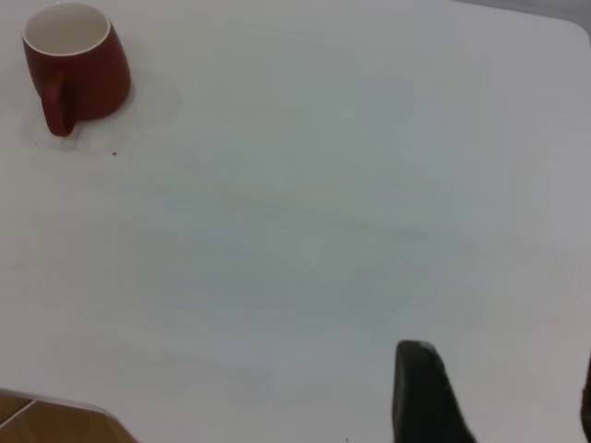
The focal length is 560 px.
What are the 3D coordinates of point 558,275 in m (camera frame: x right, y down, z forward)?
(0.239, 0.044, 0.506)

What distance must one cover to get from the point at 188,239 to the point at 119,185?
0.301 feet

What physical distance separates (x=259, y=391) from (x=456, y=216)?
24.8 cm

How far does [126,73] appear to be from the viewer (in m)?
0.580

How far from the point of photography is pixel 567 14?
69.8 cm

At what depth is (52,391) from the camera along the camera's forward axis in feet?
1.430

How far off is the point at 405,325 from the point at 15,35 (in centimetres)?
53.0

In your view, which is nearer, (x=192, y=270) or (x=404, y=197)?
(x=192, y=270)

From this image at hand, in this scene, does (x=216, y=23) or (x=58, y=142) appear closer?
(x=58, y=142)

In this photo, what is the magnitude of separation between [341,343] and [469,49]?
15.56 inches

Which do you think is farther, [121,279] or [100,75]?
[100,75]

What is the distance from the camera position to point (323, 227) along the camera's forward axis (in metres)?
0.523

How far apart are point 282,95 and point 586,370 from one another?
0.389 meters

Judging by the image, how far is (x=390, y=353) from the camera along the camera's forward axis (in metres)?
0.462

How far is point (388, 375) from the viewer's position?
1.483 ft

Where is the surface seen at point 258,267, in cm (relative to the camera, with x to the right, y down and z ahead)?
(-2.9, 3.6, 49.9)

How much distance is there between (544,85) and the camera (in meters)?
0.631

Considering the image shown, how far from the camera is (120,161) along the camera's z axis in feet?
1.814

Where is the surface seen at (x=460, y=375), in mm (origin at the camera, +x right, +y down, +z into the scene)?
(136, 120, 454)

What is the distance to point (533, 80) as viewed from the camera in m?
0.635

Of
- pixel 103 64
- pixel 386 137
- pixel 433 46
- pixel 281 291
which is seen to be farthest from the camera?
pixel 433 46

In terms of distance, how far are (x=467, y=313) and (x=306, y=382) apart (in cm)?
15.2

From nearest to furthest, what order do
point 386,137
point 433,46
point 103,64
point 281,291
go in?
point 281,291
point 103,64
point 386,137
point 433,46
